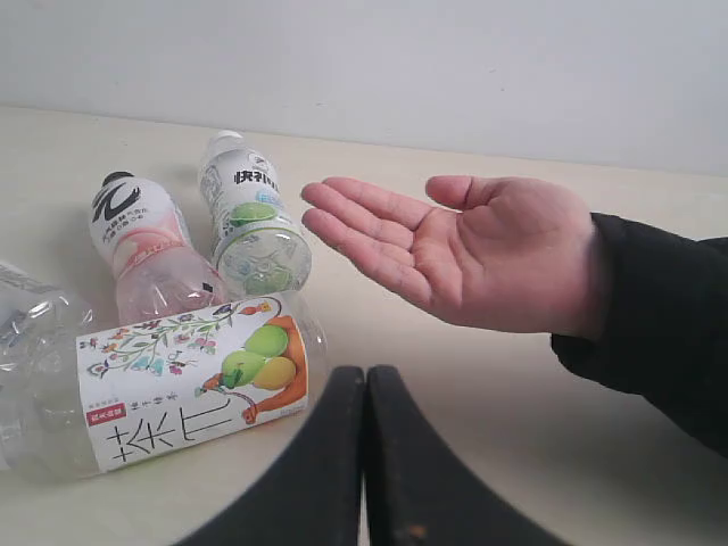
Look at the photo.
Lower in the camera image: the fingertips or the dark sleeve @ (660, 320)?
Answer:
the fingertips
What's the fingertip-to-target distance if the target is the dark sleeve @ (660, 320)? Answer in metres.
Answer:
0.170
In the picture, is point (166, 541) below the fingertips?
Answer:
yes
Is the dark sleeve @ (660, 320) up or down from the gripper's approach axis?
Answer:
down
